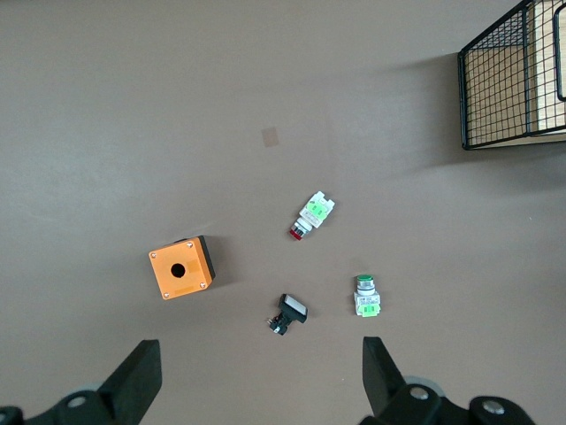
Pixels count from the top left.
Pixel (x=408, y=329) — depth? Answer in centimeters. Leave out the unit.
58.7
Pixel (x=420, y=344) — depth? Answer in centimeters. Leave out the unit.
59.0
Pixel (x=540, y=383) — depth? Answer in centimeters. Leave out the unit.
59.6
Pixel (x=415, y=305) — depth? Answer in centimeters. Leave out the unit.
58.3
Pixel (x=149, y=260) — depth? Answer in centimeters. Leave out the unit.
57.5
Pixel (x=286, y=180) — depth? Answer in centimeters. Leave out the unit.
56.3
